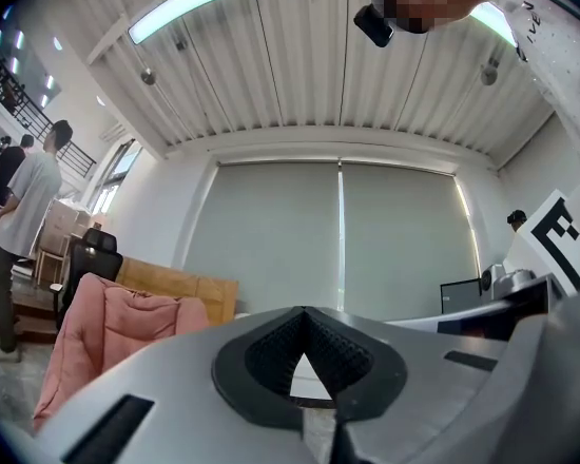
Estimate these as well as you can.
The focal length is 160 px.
Prompt: Need depth of the surface at (247,89) from the camera. No need to be exact.
Response: 5ft

Prompt: Distance from camera: which is greater, the surface at (218,142) or the surface at (321,115)?
Response: the surface at (218,142)

Prompt: Find the depth of the surface at (219,118). No need to be exact.
Response: 6ft

